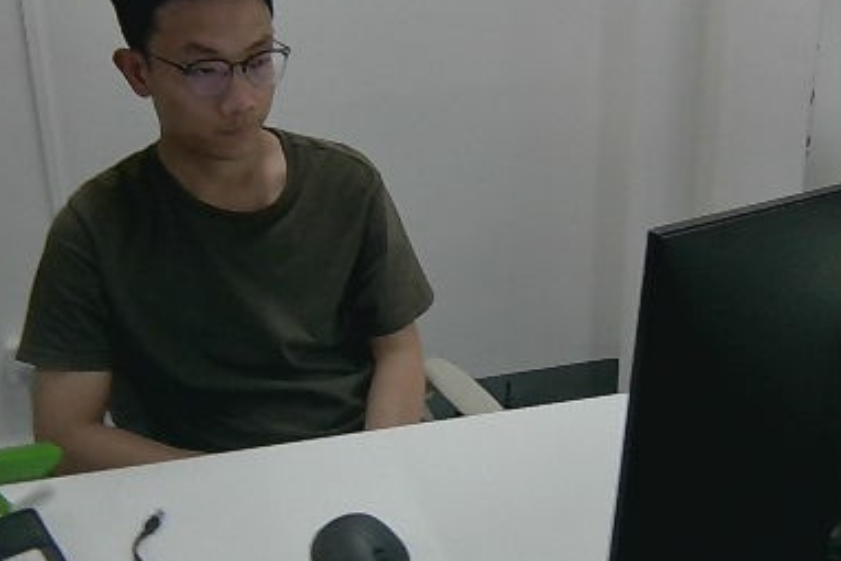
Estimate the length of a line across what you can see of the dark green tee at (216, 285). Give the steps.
Physical size ≈ 45.6 cm
Edge pixels: (46, 246), (398, 327)
Size in the image = √((398 - 46)² + (327 - 246)²) = 361 px
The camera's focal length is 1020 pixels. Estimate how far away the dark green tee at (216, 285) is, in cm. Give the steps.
Depth = focal length × physical size / size in the image = 1020 × 45.6 / 361 = 128.8 cm
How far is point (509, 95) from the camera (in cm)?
241.4
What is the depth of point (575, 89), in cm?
245.6
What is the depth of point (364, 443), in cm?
115.9
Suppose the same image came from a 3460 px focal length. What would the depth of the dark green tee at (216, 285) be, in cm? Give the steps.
Depth = focal length × physical size / size in the image = 3460 × 45.6 / 361 = 437.1 cm
